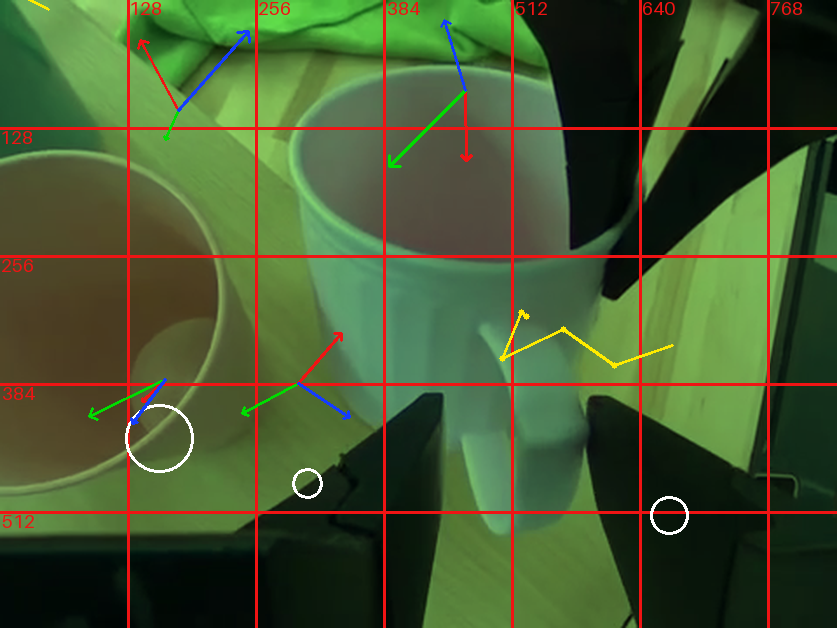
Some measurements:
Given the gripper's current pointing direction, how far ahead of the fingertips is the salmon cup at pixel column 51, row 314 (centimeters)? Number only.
6.1

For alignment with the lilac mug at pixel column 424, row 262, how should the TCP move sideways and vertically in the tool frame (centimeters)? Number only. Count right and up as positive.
-1.8, +3.0

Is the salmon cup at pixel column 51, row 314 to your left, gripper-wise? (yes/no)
yes

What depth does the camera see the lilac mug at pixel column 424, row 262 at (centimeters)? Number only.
10.3

